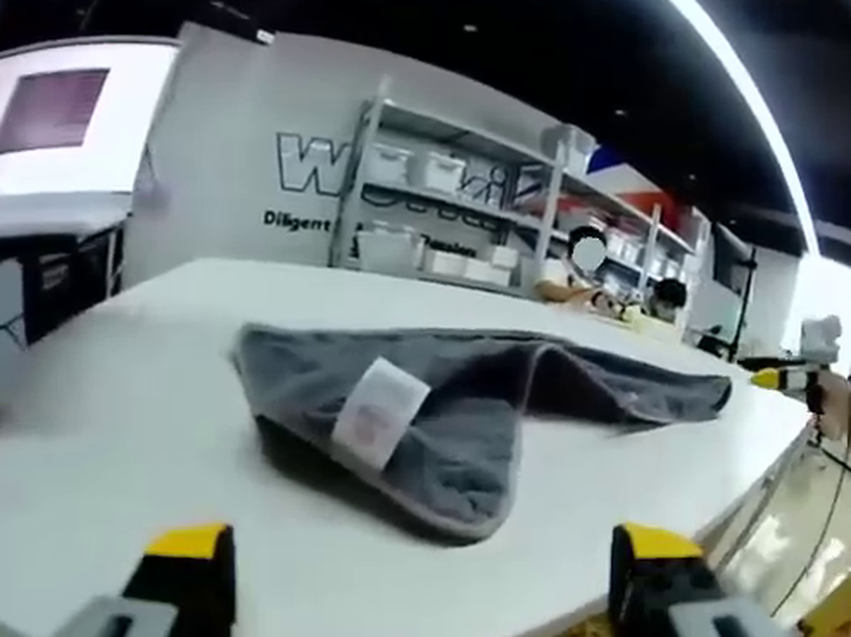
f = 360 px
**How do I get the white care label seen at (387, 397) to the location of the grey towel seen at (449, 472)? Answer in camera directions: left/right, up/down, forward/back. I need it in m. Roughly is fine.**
0.03 metres right, 0.04 metres down and 0.01 metres forward

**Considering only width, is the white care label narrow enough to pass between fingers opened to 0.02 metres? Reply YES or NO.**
NO

